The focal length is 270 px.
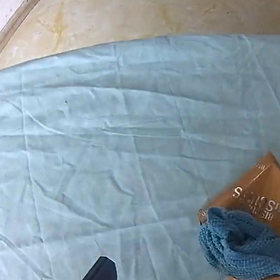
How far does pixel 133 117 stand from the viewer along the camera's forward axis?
0.589 feet

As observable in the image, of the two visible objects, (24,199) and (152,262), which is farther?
(24,199)

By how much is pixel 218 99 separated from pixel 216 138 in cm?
2.7

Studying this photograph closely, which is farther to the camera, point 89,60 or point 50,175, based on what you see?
point 89,60

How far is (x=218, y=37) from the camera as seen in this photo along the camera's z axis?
18.9 cm

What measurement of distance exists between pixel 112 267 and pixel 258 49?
17.2cm

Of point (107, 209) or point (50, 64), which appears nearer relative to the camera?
point (107, 209)

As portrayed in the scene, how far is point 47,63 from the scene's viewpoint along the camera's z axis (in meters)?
0.208

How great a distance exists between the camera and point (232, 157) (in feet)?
0.528

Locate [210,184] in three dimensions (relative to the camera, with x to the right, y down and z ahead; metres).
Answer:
(0.042, 0.026, 0.158)

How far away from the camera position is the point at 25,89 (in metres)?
0.204

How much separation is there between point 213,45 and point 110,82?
0.077 metres

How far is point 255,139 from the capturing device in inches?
6.38

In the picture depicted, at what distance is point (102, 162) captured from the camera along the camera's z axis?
0.174m

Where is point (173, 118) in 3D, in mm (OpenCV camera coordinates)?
(21, -14, 175)

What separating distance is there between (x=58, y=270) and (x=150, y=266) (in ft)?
0.202

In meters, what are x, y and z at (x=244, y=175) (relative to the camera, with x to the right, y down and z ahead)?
(0.060, 0.020, 0.148)

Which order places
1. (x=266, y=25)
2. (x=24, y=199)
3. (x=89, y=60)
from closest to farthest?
(x=24, y=199) < (x=89, y=60) < (x=266, y=25)

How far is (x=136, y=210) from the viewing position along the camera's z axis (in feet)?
0.527

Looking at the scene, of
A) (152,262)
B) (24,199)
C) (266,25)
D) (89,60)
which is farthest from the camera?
(266,25)

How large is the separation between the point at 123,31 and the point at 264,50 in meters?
1.041

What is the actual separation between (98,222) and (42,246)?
0.044m

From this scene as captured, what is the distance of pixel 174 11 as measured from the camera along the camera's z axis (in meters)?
1.126
